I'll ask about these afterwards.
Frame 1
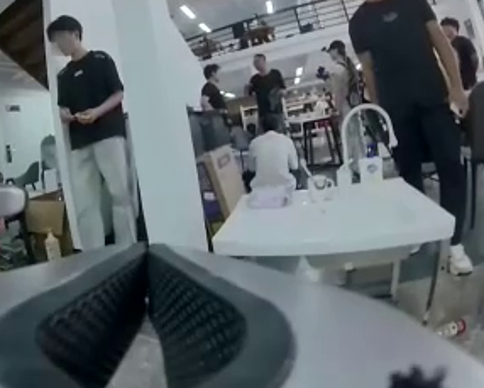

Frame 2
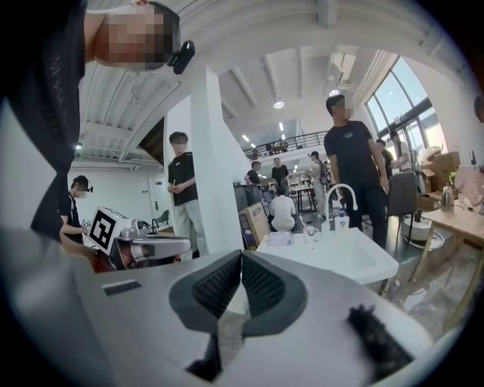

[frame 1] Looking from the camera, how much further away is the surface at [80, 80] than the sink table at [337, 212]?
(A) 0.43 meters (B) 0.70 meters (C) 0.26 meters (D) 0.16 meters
(C) 0.26 meters
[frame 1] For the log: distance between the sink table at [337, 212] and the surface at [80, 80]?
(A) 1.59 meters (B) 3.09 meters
(A) 1.59 meters
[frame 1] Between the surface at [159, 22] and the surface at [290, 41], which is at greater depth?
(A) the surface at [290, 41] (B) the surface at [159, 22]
(A) the surface at [290, 41]
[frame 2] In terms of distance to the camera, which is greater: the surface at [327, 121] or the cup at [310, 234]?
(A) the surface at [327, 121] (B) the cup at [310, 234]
(A) the surface at [327, 121]
